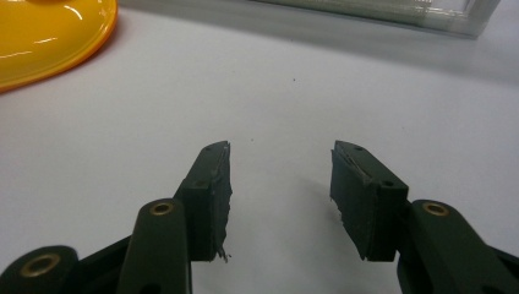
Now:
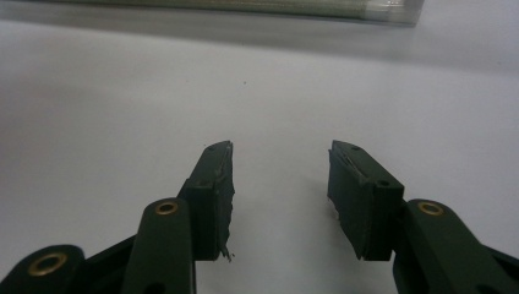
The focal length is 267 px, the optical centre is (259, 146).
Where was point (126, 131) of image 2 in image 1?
[170, 116]
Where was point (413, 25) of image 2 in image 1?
[474, 37]
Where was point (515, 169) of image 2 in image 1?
out of view
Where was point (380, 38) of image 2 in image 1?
[438, 48]
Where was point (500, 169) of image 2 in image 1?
out of view
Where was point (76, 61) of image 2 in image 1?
[118, 40]
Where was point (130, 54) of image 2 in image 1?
[174, 38]
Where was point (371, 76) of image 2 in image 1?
[428, 86]
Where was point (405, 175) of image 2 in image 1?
[466, 193]
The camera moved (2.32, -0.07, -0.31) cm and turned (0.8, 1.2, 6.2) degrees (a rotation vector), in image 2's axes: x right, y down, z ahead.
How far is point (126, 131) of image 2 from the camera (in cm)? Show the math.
Same point in image 1: (170, 116)
Lens distortion: small
With the camera's turn undone = (170, 116) rotated by (-0.8, -1.2, -6.2) degrees = (161, 130)
Disparity in x = 161 - 126 = 35 px
Pixels from centre = 161 - 259 = -98 px
Depth = (focal length * move right - pixels from centre * move ahead) / disparity = (267 * 2.32 - (-98) * (-0.31)) / 35 = (619.44 - 30.38) / 35 = 589.06 / 35 = 16.8 cm
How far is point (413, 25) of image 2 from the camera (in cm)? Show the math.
Same point in image 1: (474, 37)
Lens distortion: small
With the camera's turn undone = (474, 37) rotated by (-0.8, -1.2, -6.2) degrees = (451, 21)
Disparity in x = 451 - 413 = 38 px
Pixels from centre = 451 - 259 = 192 px
Depth = (focal length * move right - pixels from centre * move ahead) / disparity = (267 * 2.32 - 192 * (-0.31)) / 38 = (619.44 - (-59.52)) / 38 = 678.96 / 38 = 17.9 cm
